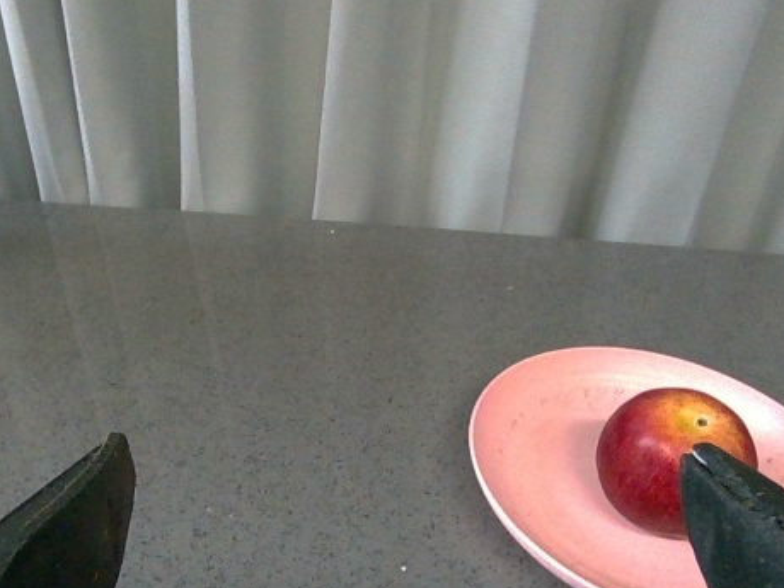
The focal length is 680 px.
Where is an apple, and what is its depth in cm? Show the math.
Location: (663, 421)
Edge pixels: (614, 507), (724, 402)
Apparent span = √((724 − 614)² + (507 − 402)²) = 152 px
True span ≈ 8.2 cm
Depth = focal length × true span ÷ apparent span = 680 × 8.2 ÷ 152 = 36.7 cm
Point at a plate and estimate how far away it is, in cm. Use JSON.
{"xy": [541, 413], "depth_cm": 47.1}
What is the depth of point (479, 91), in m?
0.651
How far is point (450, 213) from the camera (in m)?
0.734
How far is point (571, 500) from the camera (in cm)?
40.5
